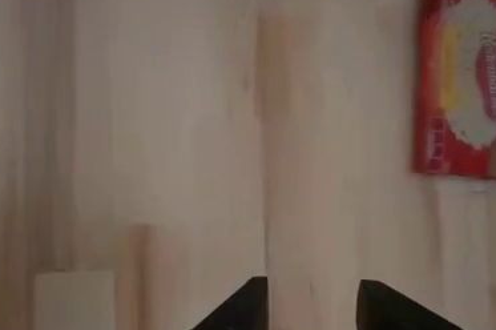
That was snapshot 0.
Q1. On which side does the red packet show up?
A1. Right

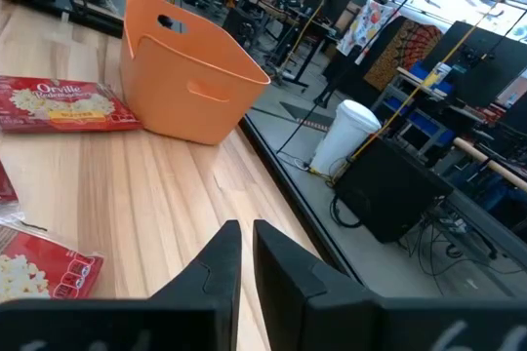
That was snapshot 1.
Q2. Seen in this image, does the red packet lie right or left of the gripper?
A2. Left

